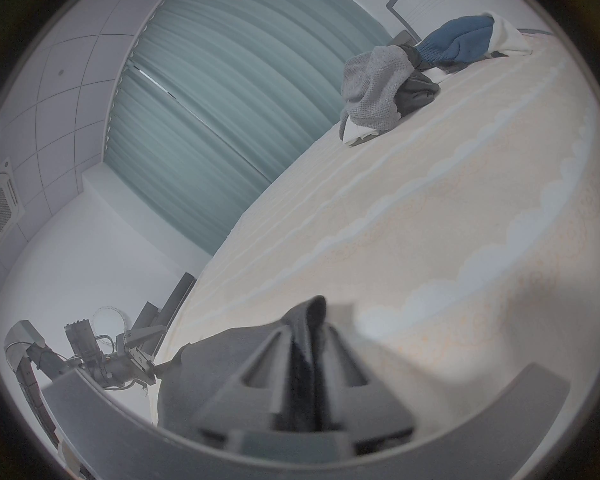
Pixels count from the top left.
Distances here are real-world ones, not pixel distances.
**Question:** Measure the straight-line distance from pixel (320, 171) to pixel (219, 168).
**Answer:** 160.5 centimeters.

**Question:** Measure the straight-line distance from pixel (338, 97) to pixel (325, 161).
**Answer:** 119.6 centimeters.

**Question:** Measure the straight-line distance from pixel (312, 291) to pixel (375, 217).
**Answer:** 7.2 centimeters.

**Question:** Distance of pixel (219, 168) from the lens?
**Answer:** 152.7 centimeters.

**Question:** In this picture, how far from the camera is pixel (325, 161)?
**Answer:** 35.5 centimeters.

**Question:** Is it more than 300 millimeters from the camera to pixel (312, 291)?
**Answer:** No.

